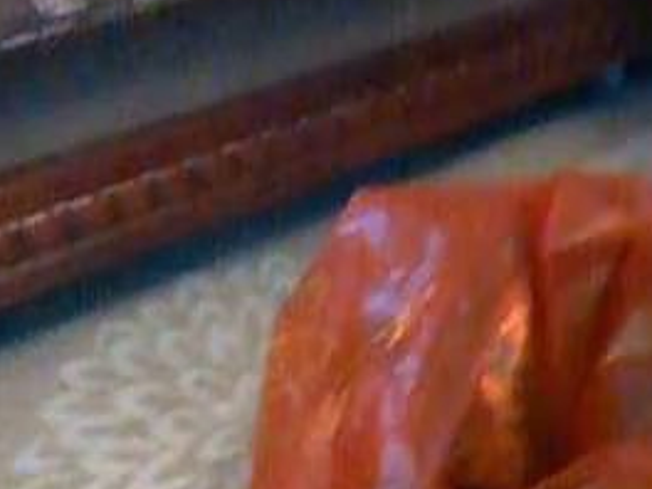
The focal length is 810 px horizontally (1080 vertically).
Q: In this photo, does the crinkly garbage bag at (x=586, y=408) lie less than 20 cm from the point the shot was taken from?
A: No.
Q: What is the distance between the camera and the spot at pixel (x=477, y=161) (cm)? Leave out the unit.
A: 103.8
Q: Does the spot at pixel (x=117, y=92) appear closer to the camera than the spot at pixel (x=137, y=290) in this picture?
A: Yes.
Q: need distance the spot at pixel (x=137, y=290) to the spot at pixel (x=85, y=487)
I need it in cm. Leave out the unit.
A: 22.6
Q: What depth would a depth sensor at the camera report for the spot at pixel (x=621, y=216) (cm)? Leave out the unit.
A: 37.3
